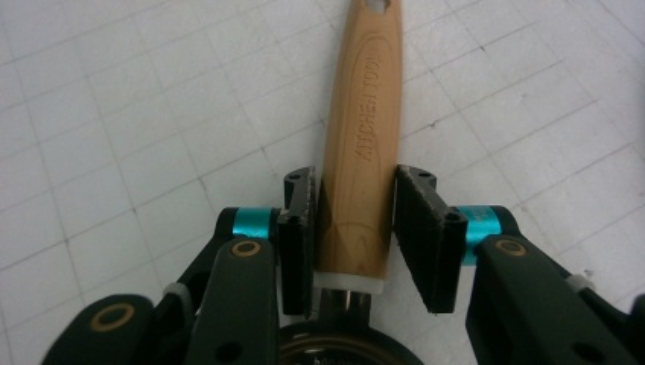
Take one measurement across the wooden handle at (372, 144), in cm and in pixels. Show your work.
Actual size ≈ 2.0 cm
Edge pixels: (328, 141), (398, 147)
Size in pixels = √((398 − 328)² + (147 − 141)²) = 70 px
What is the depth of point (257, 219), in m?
0.08
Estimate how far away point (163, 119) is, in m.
0.12
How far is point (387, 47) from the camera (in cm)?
11.2
